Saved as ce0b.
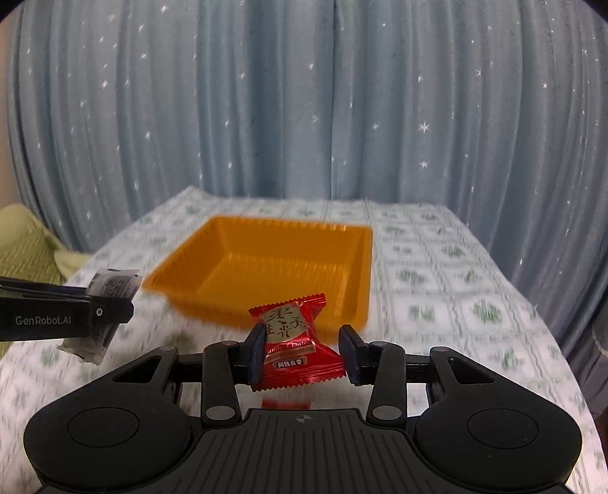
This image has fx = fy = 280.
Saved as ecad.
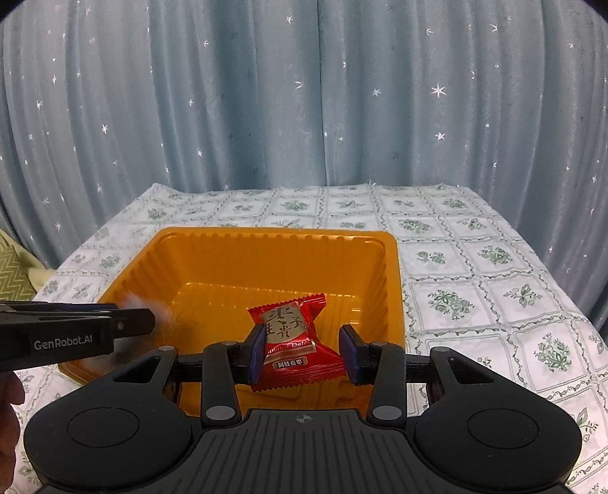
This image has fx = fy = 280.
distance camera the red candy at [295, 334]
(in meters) 0.136 m
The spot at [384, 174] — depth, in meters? 0.623 m
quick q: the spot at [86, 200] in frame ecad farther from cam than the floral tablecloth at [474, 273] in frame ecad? yep
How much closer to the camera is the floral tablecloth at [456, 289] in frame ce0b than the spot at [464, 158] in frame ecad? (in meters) 0.139 m
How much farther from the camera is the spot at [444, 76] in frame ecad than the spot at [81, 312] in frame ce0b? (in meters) 0.320 m
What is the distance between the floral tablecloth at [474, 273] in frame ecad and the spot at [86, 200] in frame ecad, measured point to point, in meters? 0.964 m
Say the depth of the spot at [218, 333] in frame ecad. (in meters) 0.272 m
